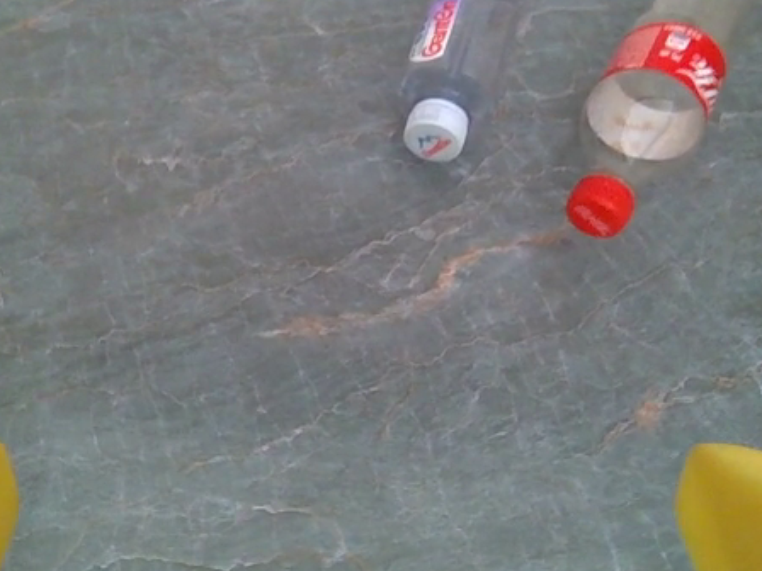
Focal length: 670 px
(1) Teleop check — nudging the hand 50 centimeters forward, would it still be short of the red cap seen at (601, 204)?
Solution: No.
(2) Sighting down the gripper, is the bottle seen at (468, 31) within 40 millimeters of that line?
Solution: No.
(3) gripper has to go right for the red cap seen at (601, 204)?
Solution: Yes.
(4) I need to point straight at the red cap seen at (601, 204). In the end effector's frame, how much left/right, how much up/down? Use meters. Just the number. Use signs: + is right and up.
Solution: (0.122, -0.057)
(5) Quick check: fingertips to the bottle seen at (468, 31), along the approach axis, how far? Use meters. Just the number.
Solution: 0.306
